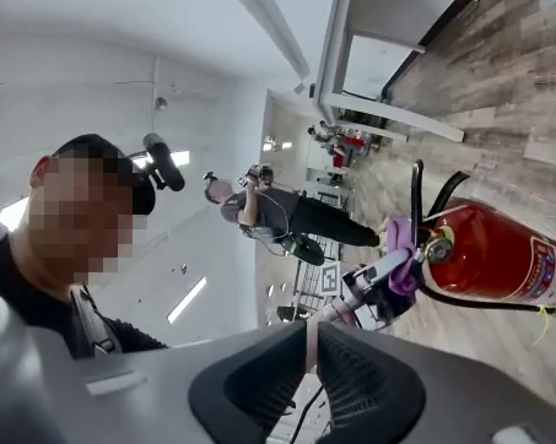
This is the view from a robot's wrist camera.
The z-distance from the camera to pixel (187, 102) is two hundred seventy-three centimetres.
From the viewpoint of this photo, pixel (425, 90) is one hundred one centimetres away.
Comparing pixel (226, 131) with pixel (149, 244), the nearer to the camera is pixel (149, 244).
